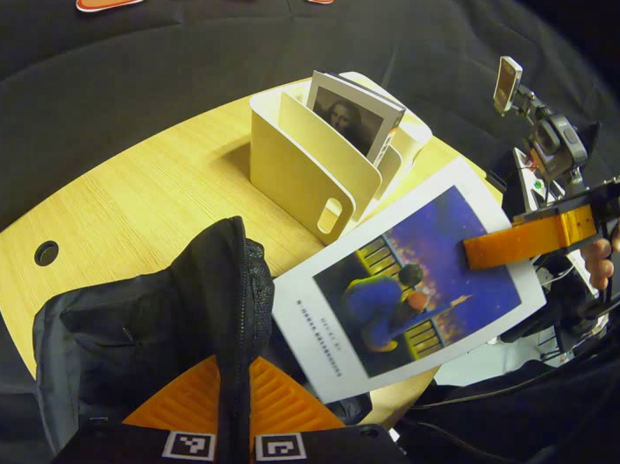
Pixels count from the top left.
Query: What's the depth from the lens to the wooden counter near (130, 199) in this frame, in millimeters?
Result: The depth is 456 mm.
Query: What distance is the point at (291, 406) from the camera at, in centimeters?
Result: Its depth is about 8.6 cm.
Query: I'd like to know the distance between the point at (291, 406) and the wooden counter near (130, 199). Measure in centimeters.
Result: Best guess: 52.4 cm.
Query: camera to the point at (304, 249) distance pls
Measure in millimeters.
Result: The camera is 487 mm from the point at (304, 249).
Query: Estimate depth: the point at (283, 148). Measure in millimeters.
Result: That's 402 mm.
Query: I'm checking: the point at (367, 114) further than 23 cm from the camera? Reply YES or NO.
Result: YES
